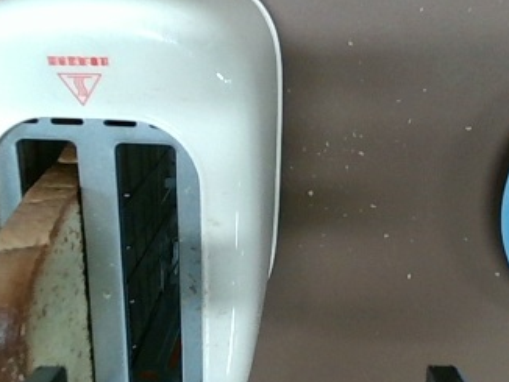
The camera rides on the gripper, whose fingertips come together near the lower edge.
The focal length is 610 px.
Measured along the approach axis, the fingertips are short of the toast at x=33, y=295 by 5 centimeters.
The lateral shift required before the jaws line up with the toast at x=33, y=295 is 8 centimeters to the left.
